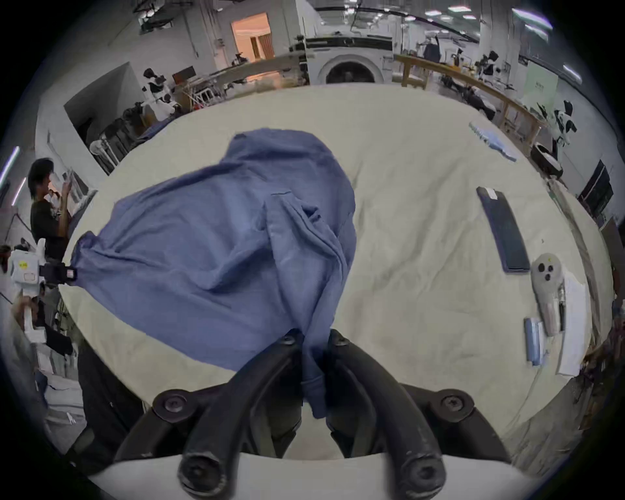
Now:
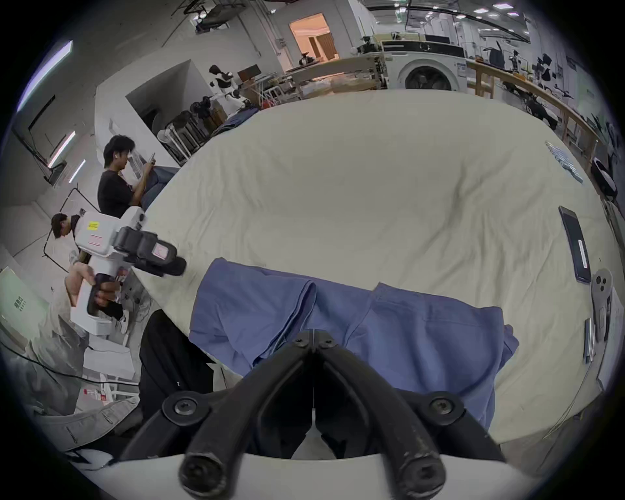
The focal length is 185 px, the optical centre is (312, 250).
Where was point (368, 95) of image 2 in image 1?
[272, 95]
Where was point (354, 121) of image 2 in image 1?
[240, 125]
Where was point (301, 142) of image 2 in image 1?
[187, 155]
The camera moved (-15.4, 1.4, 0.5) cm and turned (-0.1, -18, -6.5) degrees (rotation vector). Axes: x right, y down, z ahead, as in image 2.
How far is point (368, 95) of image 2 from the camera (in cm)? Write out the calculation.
Same point in image 1: (272, 95)
Lens distortion: too large to triangulate
Depth ≈ 61.5 cm
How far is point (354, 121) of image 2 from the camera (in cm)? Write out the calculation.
Same point in image 1: (240, 125)
Lens distortion: too large to triangulate
Depth ≈ 47.9 cm
